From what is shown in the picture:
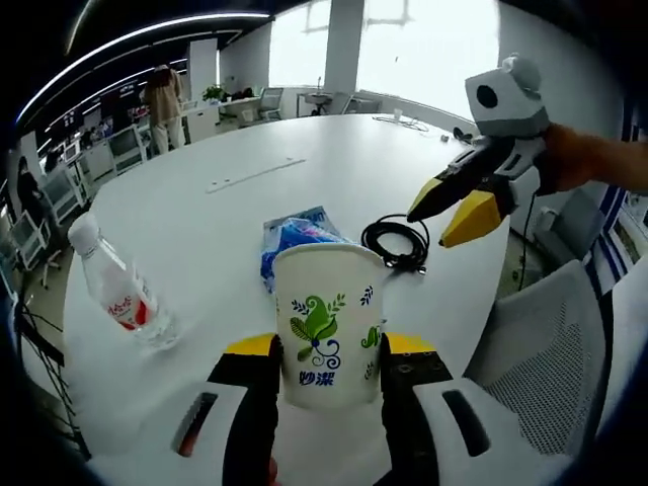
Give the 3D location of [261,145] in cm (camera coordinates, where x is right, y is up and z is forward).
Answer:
(-24.6, 34.6, 68.5)

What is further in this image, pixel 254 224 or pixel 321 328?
pixel 254 224

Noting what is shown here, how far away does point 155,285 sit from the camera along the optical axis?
0.24 metres

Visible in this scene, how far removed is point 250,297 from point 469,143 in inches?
67.83

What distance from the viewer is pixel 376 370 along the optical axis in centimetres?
9.2

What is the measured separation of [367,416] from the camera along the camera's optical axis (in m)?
0.15

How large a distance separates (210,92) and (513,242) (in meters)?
4.66

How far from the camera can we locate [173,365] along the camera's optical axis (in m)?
0.16

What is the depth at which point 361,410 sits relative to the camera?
0.518ft

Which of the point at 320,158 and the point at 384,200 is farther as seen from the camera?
the point at 320,158

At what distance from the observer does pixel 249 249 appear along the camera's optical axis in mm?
307

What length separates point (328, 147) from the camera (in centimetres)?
68.9

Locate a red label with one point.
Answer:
(124, 301)

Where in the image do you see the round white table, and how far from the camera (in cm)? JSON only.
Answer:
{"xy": [304, 193], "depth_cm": 43.6}

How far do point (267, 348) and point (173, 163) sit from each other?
816 millimetres

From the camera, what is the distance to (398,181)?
0.52 metres

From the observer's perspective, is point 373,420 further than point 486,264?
No

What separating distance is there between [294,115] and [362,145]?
275.9 cm

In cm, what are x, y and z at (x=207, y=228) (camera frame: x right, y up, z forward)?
(-22.0, 2.4, 33.7)
